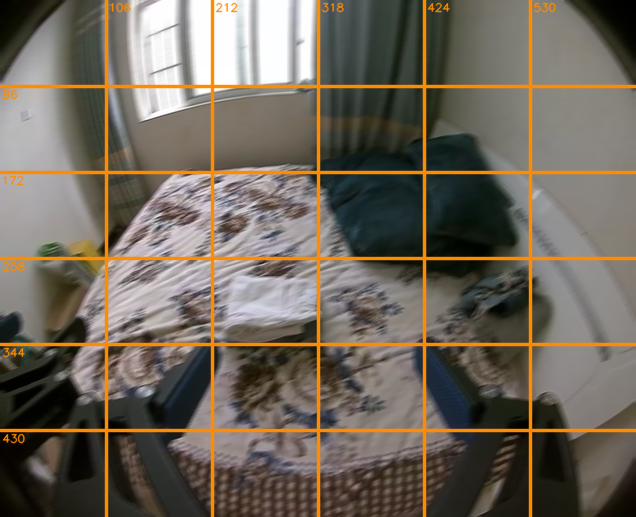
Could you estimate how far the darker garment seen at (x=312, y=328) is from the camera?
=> About 68.5 cm.
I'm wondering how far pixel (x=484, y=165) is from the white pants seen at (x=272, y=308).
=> About 105.1 cm.
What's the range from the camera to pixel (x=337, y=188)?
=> About 111.8 cm.
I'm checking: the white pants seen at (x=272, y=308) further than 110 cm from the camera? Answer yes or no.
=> No.
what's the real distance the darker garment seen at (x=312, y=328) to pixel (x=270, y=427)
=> About 30.3 cm.
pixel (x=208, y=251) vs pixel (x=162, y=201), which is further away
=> Pixel (x=162, y=201).
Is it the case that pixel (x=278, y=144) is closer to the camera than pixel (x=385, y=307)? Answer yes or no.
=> No.
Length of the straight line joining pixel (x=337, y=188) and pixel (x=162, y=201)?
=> About 105.0 cm.
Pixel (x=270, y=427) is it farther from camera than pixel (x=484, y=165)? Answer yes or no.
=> No.
